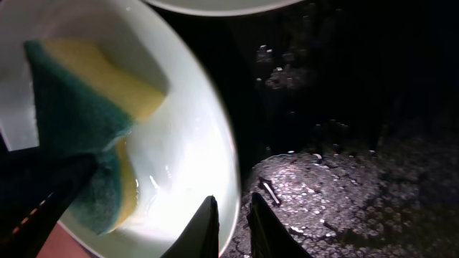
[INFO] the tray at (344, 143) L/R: right
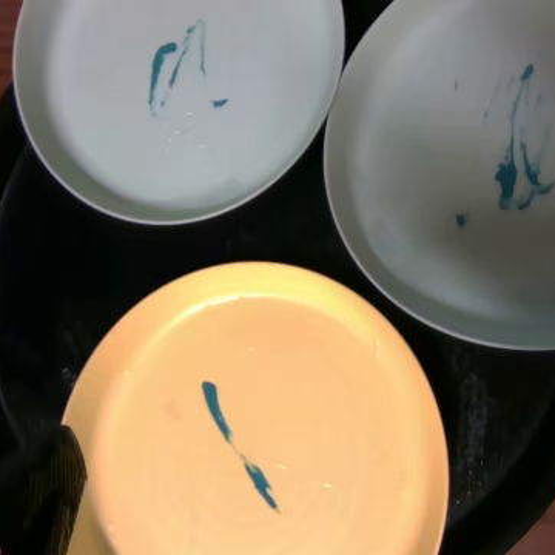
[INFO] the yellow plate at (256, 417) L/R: left
